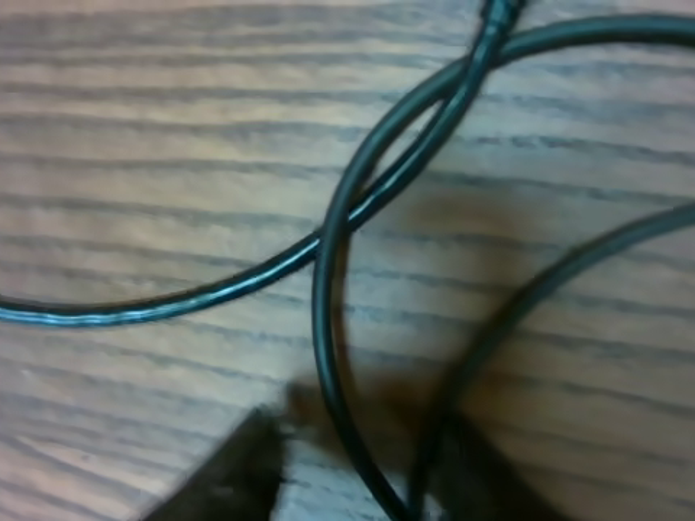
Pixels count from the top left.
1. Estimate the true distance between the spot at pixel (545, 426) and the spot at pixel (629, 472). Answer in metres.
0.018 metres.
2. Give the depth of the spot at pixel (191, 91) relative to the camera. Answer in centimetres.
10.6 centimetres.
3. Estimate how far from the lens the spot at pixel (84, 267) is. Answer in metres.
0.114 metres.
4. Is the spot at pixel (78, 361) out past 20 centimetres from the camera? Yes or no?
No.
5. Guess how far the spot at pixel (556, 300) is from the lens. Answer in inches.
3.6 inches.
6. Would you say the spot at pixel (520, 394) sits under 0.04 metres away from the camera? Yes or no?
No.
